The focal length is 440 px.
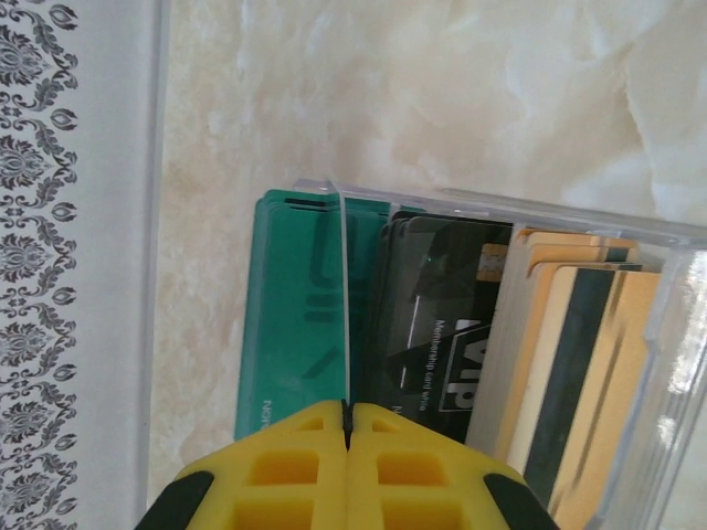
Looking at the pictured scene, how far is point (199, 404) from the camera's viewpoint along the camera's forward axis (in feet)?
0.956

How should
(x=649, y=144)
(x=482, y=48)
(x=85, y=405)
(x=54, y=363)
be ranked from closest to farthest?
(x=649, y=144) → (x=482, y=48) → (x=54, y=363) → (x=85, y=405)

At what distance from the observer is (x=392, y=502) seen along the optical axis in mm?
57

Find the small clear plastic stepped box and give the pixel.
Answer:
[497, 207]

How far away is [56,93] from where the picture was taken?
0.266 metres

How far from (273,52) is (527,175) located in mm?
142

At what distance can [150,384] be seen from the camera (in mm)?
327

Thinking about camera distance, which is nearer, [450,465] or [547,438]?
[450,465]

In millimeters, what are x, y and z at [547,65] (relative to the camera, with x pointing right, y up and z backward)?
(68, 69, -146)

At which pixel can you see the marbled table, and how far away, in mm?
(442,89), 169 mm

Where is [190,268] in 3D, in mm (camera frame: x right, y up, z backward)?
(-100, 0, -280)

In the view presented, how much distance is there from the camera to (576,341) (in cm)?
10.5

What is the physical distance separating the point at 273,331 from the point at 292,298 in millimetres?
12

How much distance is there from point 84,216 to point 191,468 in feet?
0.946

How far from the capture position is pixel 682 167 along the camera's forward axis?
12.8 centimetres

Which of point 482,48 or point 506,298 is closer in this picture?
point 506,298

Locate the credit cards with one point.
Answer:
(436, 320)

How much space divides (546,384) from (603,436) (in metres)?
0.026

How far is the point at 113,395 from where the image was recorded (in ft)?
1.143

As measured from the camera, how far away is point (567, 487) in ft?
0.376
